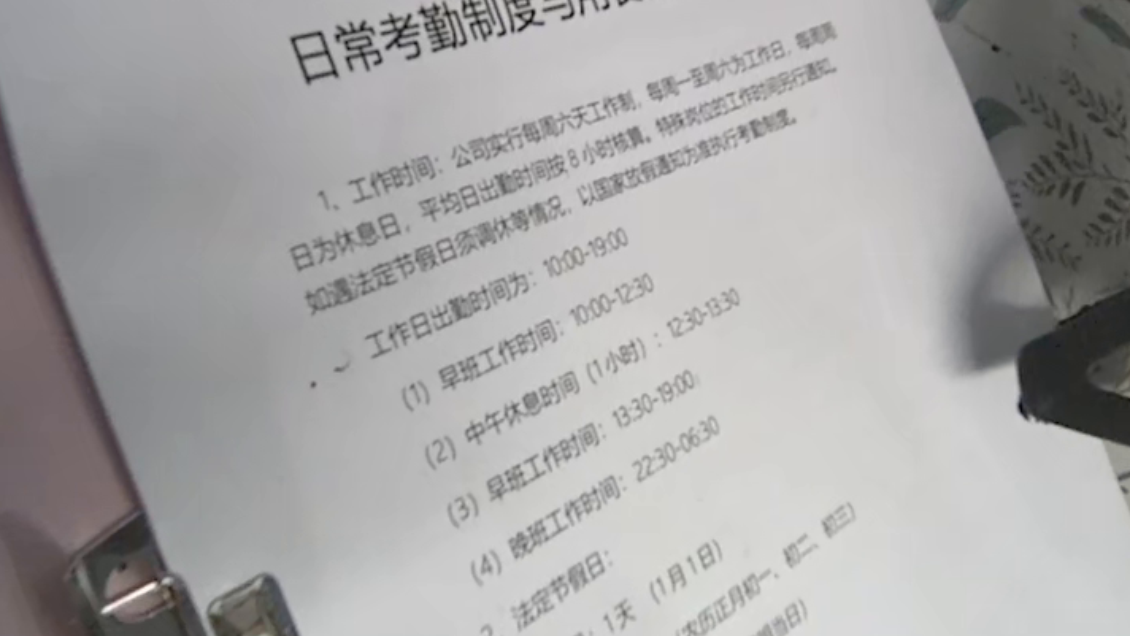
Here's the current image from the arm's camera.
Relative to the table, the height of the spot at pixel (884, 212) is 0 inches.
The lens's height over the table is 7 inches.
